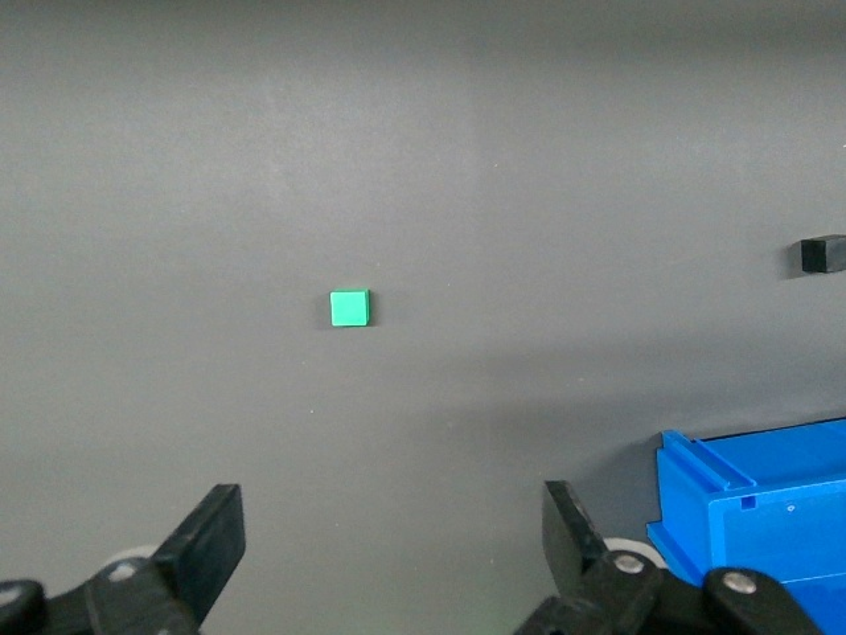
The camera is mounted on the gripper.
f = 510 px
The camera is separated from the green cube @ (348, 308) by 0.562 m.
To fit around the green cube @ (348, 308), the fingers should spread 0.042 m.
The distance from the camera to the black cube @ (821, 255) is 0.551 m.
